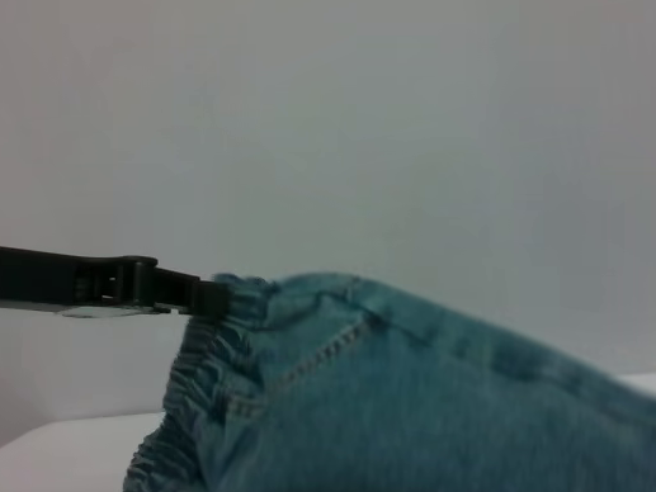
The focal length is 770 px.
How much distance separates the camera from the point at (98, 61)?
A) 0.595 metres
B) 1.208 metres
A

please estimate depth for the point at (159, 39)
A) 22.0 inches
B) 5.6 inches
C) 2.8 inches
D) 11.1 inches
A

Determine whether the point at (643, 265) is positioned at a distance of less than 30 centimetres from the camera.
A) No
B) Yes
A

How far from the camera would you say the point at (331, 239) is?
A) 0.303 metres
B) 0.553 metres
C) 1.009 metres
B

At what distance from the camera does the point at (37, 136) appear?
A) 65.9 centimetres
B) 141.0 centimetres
A

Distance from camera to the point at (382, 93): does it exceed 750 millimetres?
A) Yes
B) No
B

